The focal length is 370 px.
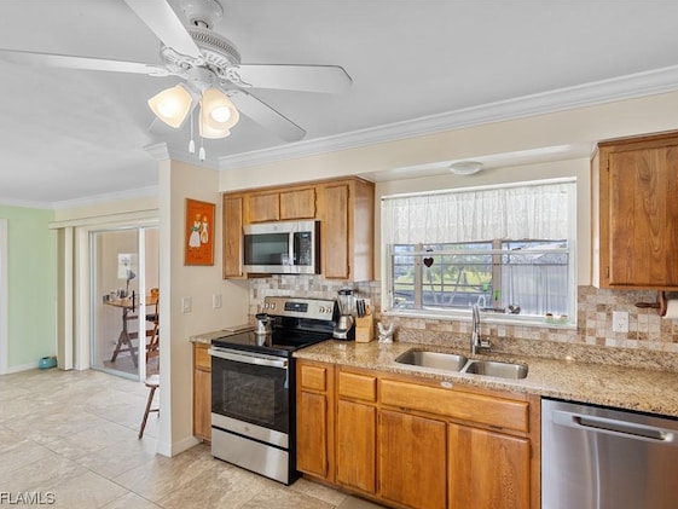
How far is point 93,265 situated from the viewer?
5.45 m

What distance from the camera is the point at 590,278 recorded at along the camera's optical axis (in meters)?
2.20

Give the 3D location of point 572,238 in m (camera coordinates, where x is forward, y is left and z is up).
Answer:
(2.31, -1.49, 0.10)

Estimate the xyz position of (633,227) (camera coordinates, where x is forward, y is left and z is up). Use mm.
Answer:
(1824, -1495, 134)

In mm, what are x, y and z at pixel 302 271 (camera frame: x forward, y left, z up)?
(2893, 273, -130)

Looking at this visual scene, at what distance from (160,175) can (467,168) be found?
2.32 meters

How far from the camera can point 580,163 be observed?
2.25 m

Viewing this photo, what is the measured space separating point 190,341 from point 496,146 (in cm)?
266

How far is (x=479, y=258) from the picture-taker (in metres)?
2.69

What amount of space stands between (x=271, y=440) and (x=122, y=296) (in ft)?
11.9

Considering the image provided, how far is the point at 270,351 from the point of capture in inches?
101

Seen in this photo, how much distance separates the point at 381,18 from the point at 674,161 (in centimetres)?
158

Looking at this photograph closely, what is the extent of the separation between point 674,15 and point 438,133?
1.20 meters

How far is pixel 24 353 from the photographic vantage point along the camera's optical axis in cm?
543

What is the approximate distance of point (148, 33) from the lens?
148 centimetres

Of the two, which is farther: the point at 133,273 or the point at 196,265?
the point at 133,273

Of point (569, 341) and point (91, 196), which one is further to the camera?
point (91, 196)

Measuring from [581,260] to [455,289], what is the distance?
0.86 meters

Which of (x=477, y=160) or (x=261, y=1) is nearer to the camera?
(x=261, y=1)

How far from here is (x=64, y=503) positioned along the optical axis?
2437 millimetres

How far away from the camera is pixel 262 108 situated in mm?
1506

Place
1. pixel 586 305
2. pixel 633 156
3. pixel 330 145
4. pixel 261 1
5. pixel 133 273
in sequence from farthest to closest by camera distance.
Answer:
pixel 133 273
pixel 330 145
pixel 586 305
pixel 633 156
pixel 261 1

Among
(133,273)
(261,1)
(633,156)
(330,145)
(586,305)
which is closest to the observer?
(261,1)
